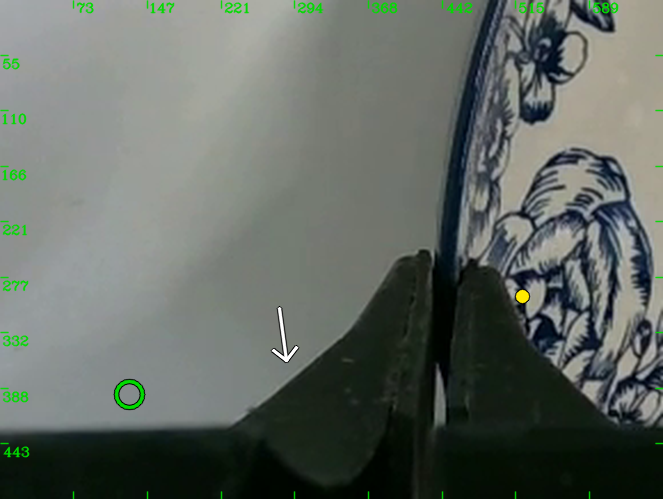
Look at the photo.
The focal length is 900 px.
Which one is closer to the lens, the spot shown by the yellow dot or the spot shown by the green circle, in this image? the spot shown by the yellow dot
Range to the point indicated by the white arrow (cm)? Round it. around 25 cm
